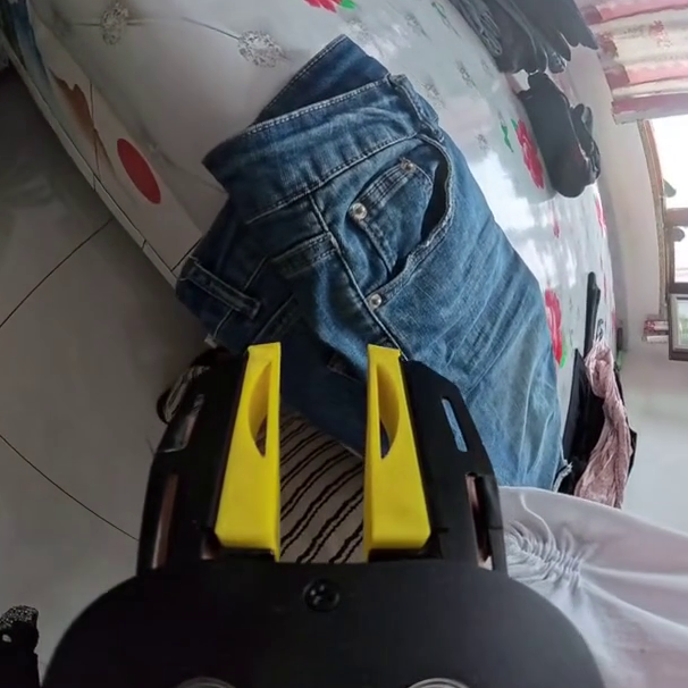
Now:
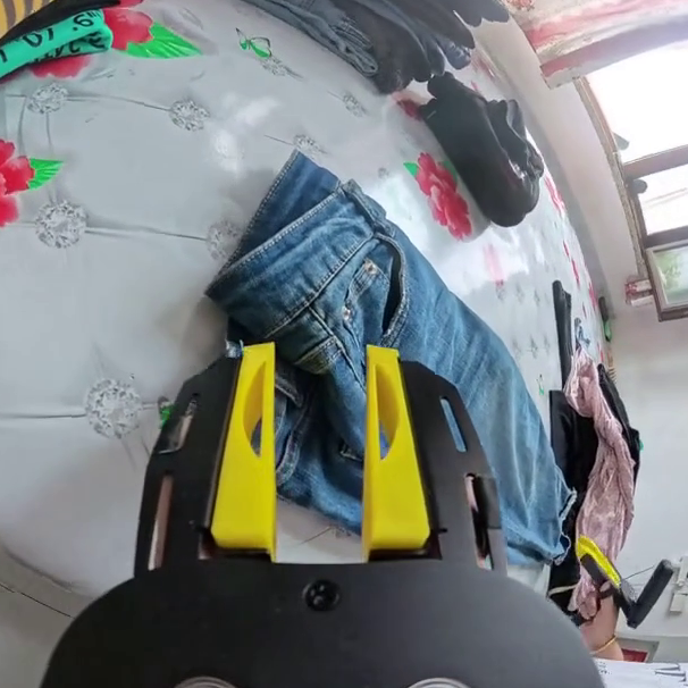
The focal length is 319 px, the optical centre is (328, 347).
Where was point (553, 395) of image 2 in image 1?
[577, 354]
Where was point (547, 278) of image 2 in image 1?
[586, 266]
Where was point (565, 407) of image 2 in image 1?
[584, 375]
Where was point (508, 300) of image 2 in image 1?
[556, 252]
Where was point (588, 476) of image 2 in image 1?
[591, 450]
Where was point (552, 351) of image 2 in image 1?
[580, 323]
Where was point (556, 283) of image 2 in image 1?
[592, 274]
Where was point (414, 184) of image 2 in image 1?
[514, 134]
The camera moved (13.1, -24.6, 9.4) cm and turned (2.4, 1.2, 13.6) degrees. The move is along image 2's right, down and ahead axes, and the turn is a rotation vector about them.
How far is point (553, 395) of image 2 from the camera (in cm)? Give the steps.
Match in image 1: (577, 354)
Lens distortion: too large to triangulate
Estimated depth ~ 72.6 cm
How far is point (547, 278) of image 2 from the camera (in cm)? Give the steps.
Match in image 1: (586, 266)
Lens distortion: too large to triangulate
Estimated depth ~ 86.0 cm
